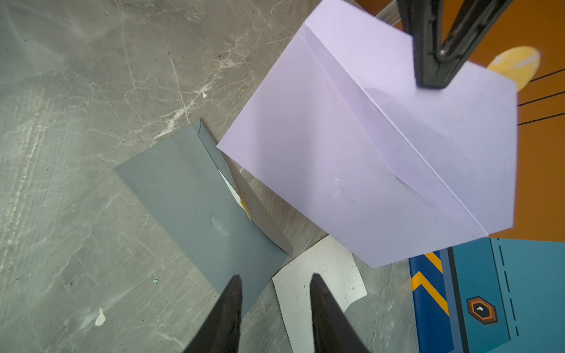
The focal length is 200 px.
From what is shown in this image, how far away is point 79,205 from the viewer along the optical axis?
0.617 ft

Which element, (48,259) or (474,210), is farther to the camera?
(48,259)

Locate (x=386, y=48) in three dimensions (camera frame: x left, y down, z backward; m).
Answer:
(-0.063, -0.065, -0.112)

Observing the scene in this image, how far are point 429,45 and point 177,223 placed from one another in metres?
0.260

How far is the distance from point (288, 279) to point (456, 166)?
0.246 m

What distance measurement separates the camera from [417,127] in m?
0.126

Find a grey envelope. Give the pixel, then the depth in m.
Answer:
[189,189], 0.238 m

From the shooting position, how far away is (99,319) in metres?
0.183

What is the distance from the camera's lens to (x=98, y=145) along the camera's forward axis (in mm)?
202

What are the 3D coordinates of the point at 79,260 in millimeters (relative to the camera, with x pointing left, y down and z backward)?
(182, 76, -182)

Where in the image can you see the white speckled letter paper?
(320, 275)

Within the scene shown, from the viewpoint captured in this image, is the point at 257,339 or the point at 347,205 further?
the point at 257,339

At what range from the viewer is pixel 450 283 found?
452 millimetres

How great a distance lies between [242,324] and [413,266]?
1.598 ft

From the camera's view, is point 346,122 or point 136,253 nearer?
point 346,122

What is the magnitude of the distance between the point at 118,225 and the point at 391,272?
0.513m

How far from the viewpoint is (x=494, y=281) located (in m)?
0.394

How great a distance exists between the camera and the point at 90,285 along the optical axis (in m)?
0.184

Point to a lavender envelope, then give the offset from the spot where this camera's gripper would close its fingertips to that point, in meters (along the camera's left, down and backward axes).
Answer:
(367, 137), offset (-0.062, -0.073, -0.041)

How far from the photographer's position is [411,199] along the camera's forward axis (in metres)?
0.154
